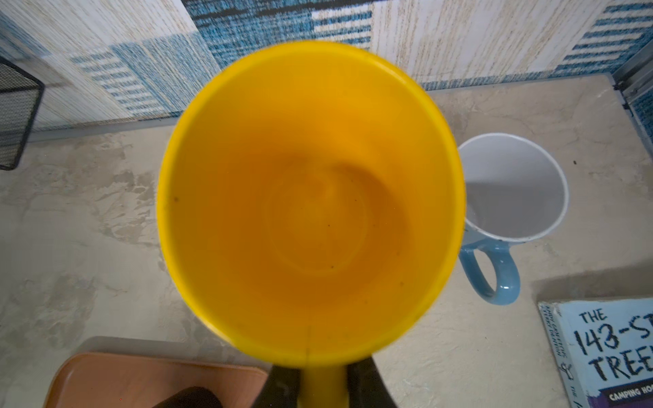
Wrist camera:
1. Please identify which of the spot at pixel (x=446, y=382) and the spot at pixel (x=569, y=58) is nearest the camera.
spot at pixel (x=446, y=382)
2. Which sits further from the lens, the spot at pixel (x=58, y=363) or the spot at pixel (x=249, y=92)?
spot at pixel (x=58, y=363)
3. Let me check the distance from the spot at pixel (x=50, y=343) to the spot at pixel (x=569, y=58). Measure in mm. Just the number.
752
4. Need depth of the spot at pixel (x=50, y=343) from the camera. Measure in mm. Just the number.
285
